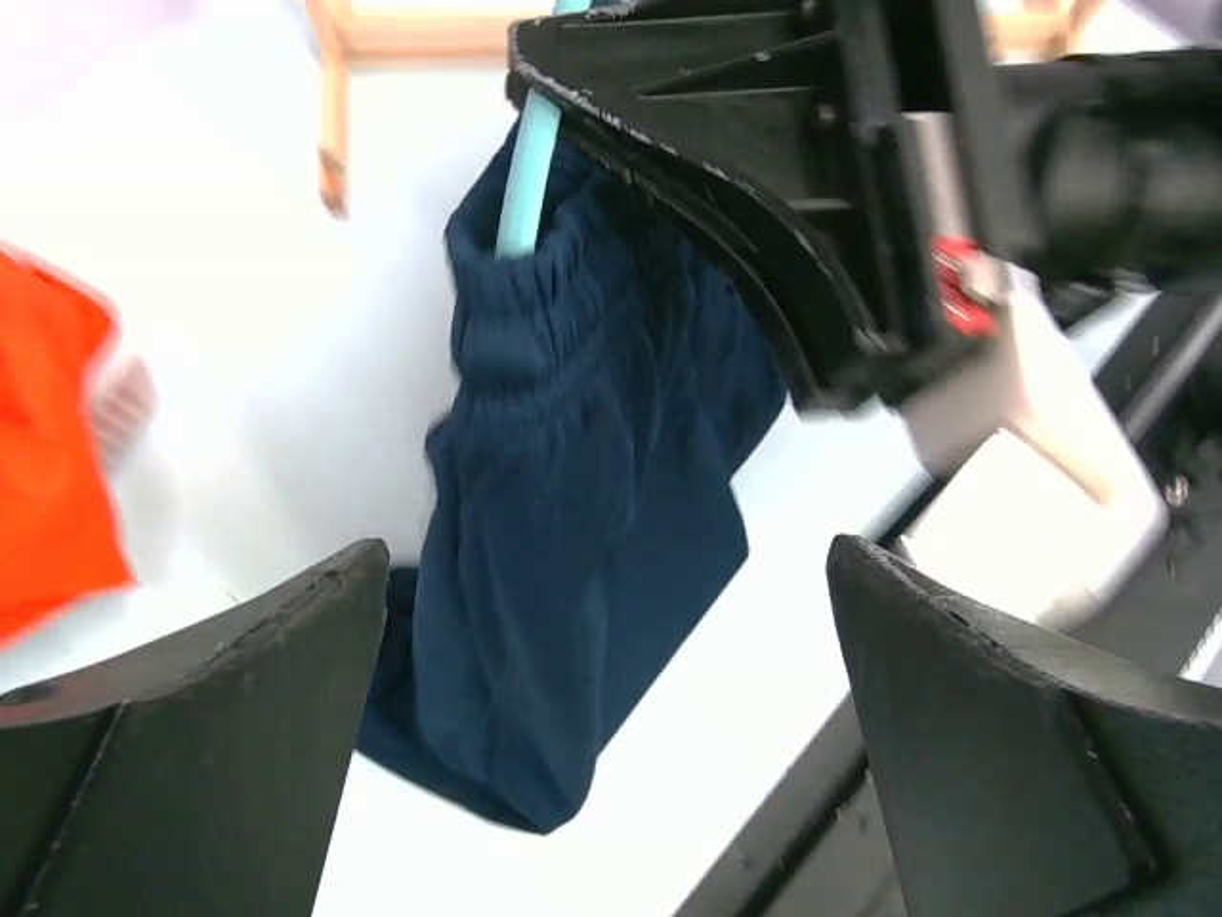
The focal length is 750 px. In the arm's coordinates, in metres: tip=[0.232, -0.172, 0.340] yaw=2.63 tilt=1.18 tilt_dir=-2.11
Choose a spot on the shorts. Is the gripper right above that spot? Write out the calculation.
Shorts: at (575, 497)
Going straight down, the gripper lands at: (582, 649)
Gap right in the picture ~ -0.006 m
Gap up in the picture ~ 0.030 m
Picture right, in the arm's axes = (cos(yaw), sin(yaw)) = (cos(2.63), sin(2.63)) = (-0.872, 0.490)
Picture up, in the arm's axes = (-sin(yaw), cos(yaw)) = (-0.490, -0.872)
Move = gap right * picture right + gap up * picture up = -0.006 * (-0.872, 0.490) + 0.030 * (-0.490, -0.872) = (-0.009, -0.029) m
Target = tip + move = (0.232, -0.172) + (-0.009, -0.029) = (0.223, -0.201) m
Distance to move = sqrt((-0.009)**2 + (-0.029)**2) = 0.030 m
Lined up (within 0.02 m)? 0.030 >= 0.02, so no
